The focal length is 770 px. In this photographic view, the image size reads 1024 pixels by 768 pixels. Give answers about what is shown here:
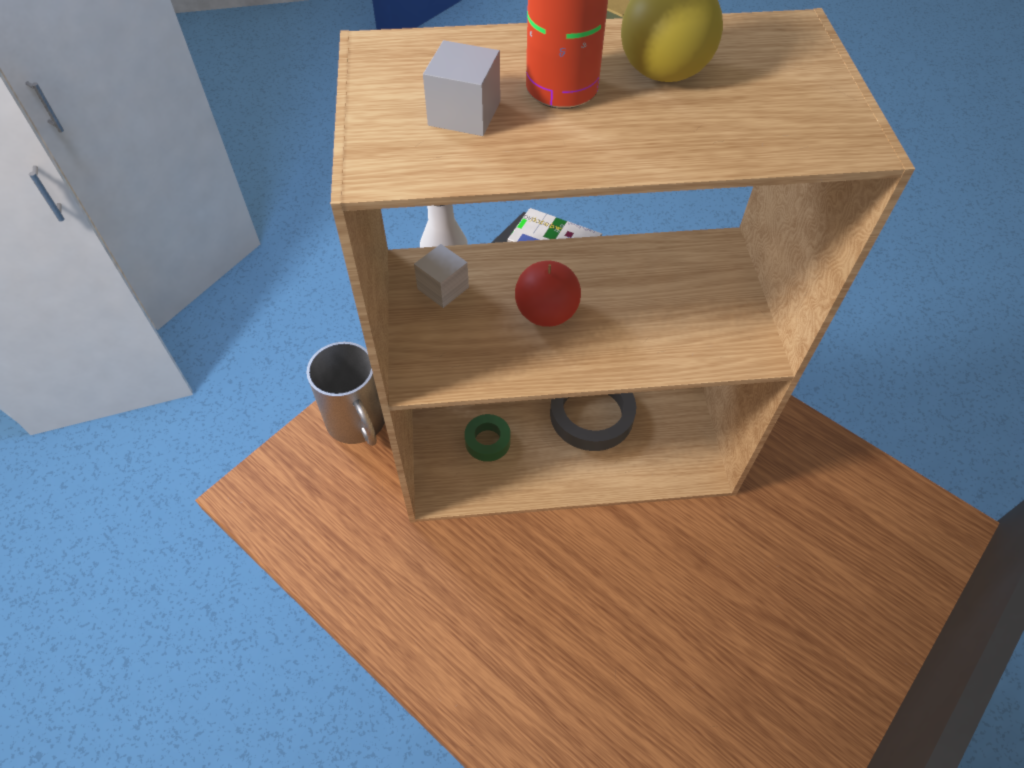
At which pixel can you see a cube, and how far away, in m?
(462, 87), 0.510 m

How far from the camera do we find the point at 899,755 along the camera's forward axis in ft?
2.284

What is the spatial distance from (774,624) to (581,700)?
0.228 metres

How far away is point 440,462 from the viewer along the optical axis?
0.944 meters

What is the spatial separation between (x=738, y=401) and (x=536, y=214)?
0.335 metres

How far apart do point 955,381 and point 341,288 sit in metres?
1.653

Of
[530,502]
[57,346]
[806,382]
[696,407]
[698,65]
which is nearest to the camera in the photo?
[698,65]

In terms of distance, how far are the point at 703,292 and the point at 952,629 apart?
1.434 ft

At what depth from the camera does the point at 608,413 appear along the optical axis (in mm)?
985

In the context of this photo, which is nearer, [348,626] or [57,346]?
[348,626]

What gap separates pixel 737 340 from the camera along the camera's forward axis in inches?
29.35

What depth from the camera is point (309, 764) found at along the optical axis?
58.27 inches

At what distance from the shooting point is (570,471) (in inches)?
36.92

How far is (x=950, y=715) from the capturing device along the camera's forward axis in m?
0.645

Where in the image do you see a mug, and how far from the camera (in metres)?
(351, 407), 0.900 metres

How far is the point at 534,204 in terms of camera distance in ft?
7.735

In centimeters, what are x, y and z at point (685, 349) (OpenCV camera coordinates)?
(16.6, -3.3, 73.9)

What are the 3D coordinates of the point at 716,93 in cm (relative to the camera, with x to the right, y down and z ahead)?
(15.0, -21.3, 56.7)

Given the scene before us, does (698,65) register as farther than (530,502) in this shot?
No
